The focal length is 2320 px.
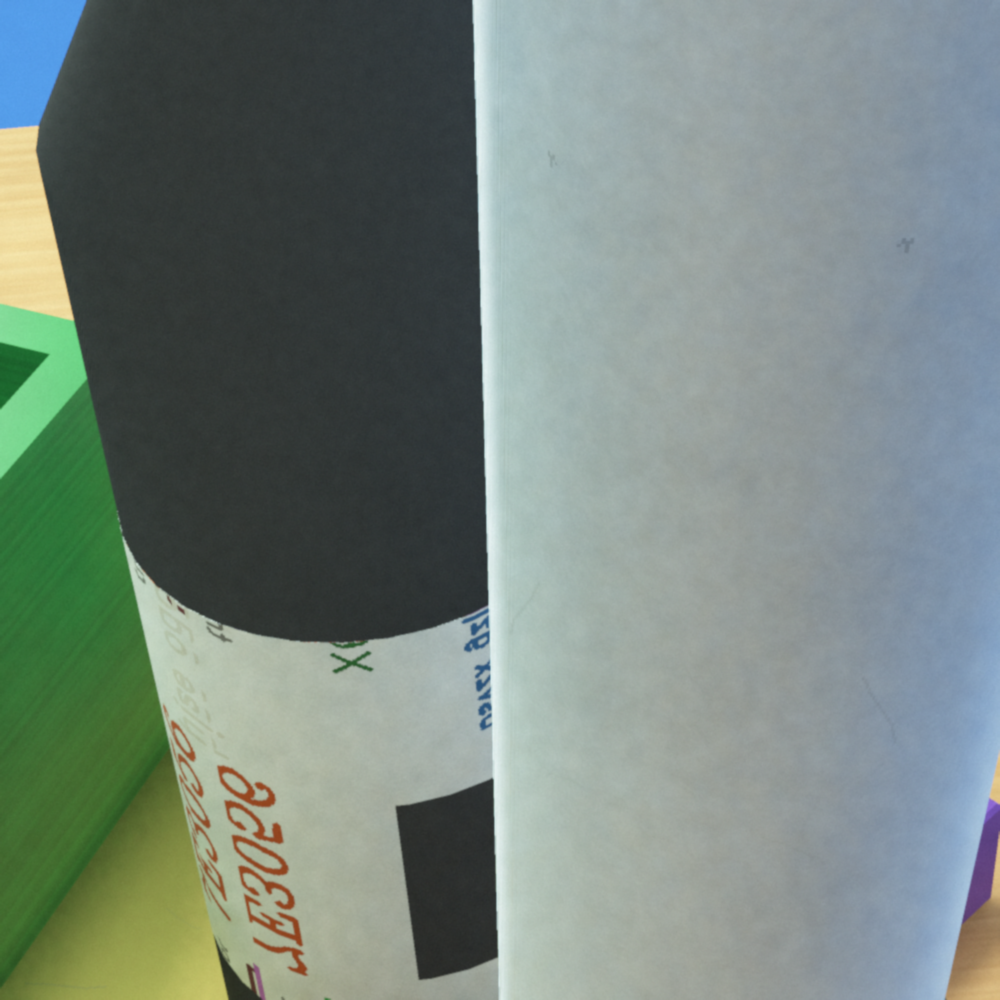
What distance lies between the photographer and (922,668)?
21.8 centimetres

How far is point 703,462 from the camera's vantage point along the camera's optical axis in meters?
0.20

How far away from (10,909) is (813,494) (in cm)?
37.3

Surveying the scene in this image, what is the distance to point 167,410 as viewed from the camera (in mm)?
368

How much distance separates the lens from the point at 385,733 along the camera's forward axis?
0.41m

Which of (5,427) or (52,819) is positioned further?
(52,819)

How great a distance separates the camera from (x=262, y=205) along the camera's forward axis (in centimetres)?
34.0

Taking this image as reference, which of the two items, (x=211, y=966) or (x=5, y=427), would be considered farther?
(x=211, y=966)

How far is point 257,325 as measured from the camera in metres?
0.35

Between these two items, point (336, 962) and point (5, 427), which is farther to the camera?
point (5, 427)

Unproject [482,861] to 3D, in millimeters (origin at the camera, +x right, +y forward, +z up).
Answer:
(-3, 440, -69)

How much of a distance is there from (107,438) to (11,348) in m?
0.14

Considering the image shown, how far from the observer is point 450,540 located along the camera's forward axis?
1.260 feet

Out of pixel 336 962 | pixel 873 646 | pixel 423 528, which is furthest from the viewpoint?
pixel 336 962

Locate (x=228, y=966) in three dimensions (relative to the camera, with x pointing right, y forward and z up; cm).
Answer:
(-5.7, 48.9, -9.8)

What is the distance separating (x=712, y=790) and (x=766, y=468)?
44mm

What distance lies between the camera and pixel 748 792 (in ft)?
0.75

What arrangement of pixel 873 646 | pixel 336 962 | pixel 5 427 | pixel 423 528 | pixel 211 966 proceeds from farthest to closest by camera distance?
1. pixel 211 966
2. pixel 5 427
3. pixel 336 962
4. pixel 423 528
5. pixel 873 646

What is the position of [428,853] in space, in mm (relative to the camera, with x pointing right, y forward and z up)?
(-13, 433, -66)

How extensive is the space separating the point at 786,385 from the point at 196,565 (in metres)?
0.22

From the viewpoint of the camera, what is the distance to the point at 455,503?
14.93 inches

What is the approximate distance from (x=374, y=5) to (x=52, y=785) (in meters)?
0.26

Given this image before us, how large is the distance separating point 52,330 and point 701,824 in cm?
32.2
